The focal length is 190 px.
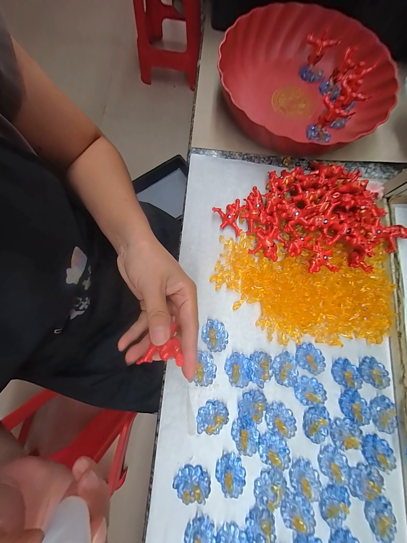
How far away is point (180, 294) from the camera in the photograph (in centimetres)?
17.6

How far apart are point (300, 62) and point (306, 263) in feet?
1.11

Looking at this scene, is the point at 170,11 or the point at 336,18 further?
the point at 170,11

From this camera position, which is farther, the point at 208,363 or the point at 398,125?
the point at 398,125

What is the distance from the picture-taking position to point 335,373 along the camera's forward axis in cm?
22.8

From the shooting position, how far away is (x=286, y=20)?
0.914 ft

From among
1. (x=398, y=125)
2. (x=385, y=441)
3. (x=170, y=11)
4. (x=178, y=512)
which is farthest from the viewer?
(x=170, y=11)

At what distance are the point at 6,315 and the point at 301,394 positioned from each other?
1.018 ft

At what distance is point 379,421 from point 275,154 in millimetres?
361

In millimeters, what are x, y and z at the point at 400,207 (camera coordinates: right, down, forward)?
(267, -87, 257)

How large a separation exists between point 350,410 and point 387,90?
417 millimetres

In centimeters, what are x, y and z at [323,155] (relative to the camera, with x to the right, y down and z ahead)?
(17.2, -16.6, 27.3)

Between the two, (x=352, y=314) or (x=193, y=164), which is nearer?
(x=352, y=314)

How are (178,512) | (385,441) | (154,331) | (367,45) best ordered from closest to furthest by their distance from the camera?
(154,331) < (178,512) < (385,441) < (367,45)

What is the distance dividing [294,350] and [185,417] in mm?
150

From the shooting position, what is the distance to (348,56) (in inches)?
10.52

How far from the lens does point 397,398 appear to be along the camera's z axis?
0.22 meters

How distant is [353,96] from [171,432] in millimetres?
484

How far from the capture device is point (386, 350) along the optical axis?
0.780ft

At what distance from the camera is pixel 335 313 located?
0.23 m

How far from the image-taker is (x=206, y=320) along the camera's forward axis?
23.9 centimetres

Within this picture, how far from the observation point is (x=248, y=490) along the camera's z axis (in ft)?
0.67

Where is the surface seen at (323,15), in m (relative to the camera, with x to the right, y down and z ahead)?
(0.171, -0.363, 0.269)
